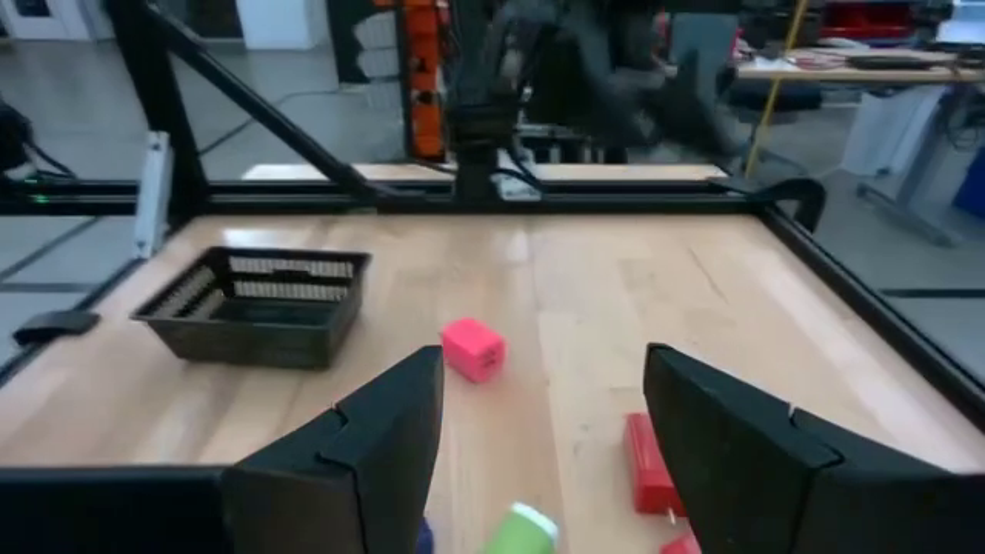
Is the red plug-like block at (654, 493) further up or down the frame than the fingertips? down
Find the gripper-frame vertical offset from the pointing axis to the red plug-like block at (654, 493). down by 6.2 in
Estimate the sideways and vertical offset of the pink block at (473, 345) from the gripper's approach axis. left by 1.1 in; down by 4.8 in
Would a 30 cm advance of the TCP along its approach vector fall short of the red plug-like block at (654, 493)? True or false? false
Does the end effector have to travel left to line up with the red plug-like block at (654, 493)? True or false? false
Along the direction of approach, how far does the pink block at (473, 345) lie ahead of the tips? 9.4 in
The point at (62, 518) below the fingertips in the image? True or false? true
